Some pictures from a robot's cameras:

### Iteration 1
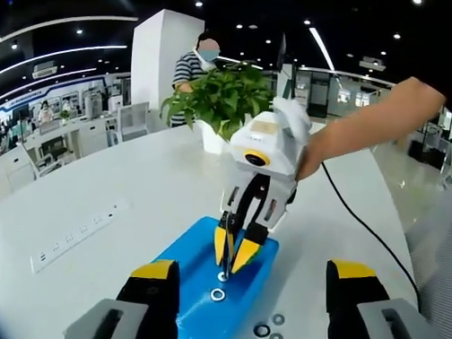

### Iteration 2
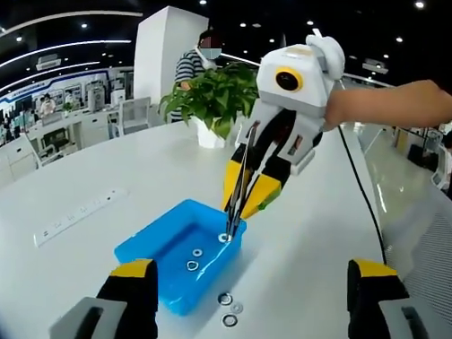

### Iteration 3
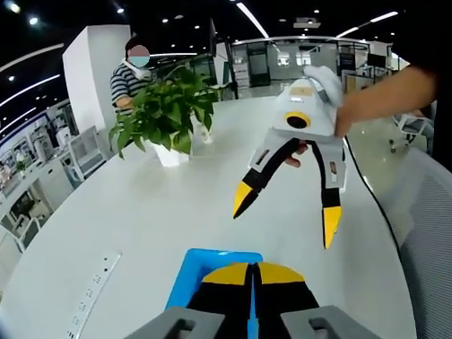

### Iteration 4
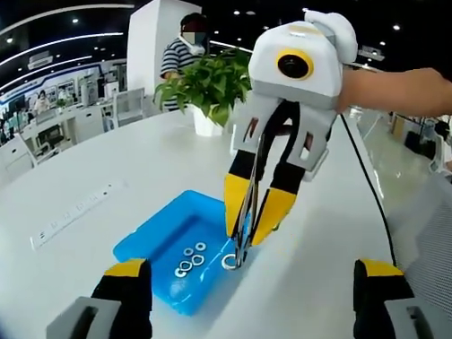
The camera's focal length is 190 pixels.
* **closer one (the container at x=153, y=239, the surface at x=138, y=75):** the container at x=153, y=239
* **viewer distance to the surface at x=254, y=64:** 13.2 cm
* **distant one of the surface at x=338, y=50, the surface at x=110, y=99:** the surface at x=110, y=99
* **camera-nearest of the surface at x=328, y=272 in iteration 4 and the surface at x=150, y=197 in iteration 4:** the surface at x=328, y=272 in iteration 4
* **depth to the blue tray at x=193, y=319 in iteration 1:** 16.9 cm
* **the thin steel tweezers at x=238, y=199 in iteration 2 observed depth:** 17.7 cm
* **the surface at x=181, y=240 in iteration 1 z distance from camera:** 23.7 cm
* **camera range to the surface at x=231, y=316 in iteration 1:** 17.5 cm
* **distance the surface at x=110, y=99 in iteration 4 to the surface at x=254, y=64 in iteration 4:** 317.2 cm
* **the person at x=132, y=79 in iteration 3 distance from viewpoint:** 120.0 cm
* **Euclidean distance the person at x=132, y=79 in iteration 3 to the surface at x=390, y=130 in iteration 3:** 382.8 cm
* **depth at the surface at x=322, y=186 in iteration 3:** 20.4 cm
